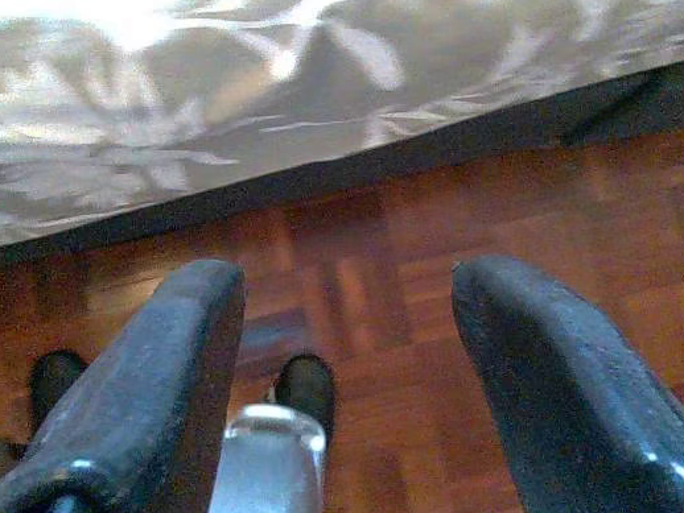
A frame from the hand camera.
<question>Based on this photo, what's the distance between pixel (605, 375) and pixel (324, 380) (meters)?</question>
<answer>Somewhere around 0.622 meters.</answer>
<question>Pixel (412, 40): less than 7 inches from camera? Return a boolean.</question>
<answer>false</answer>
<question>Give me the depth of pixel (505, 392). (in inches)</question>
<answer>3.3 inches from the camera.</answer>
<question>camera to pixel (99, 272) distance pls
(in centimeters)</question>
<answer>About 67.8 centimeters.</answer>
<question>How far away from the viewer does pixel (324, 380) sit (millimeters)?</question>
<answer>The camera is 665 millimeters from pixel (324, 380).</answer>
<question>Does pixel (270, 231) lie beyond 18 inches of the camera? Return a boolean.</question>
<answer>true</answer>
